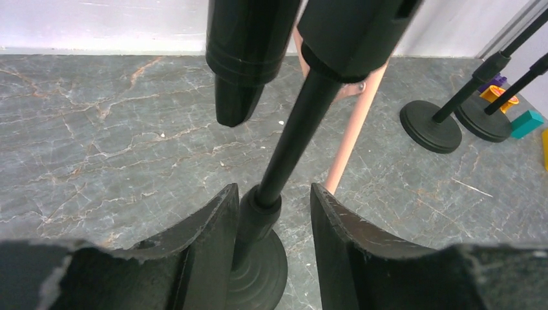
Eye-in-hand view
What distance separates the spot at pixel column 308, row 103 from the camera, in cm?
9.1 cm
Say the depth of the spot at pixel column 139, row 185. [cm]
29.2 cm
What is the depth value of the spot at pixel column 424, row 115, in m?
0.471 m
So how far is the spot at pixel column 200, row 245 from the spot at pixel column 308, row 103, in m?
0.054 m
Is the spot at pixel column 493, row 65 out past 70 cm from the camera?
nope
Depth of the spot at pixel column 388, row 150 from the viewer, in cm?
42.2 cm
